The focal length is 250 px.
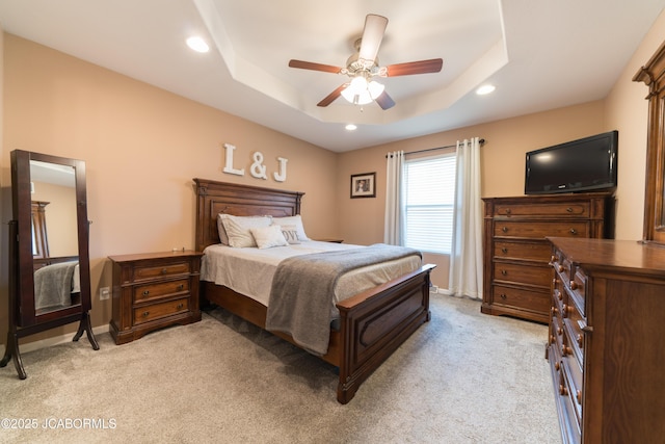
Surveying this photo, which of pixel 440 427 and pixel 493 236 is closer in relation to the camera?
pixel 440 427

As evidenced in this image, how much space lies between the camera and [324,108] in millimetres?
3568

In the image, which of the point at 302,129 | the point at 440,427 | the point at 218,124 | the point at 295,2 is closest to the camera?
the point at 440,427

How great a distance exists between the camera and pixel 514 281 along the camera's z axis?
284cm

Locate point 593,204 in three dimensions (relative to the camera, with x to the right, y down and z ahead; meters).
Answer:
(2.50, -0.17, 2.41)

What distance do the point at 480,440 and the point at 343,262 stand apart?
1202 millimetres

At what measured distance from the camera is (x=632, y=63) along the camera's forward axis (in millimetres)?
2057

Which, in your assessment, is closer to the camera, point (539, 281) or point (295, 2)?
point (295, 2)

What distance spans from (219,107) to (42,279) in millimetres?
2402

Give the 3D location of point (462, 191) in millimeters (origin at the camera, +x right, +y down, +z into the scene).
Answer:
(1855, -429, 3590)

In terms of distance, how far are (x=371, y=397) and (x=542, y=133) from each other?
3565mm

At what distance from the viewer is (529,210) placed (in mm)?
2734

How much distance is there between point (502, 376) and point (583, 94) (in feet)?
9.81

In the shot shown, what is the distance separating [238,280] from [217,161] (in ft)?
5.63

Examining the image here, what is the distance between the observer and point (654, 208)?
158 centimetres

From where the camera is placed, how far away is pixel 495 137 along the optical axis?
3434 millimetres

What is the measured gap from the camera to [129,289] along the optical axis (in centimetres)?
222

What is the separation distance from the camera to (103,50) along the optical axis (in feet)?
7.04

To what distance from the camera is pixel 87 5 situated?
1710 mm

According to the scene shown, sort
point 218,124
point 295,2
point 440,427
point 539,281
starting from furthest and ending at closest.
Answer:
point 218,124, point 539,281, point 295,2, point 440,427

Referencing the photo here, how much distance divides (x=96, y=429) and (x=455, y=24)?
3.60 meters

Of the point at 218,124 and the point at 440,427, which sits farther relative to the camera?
the point at 218,124

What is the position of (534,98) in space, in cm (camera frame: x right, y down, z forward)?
(224, -137, 279)
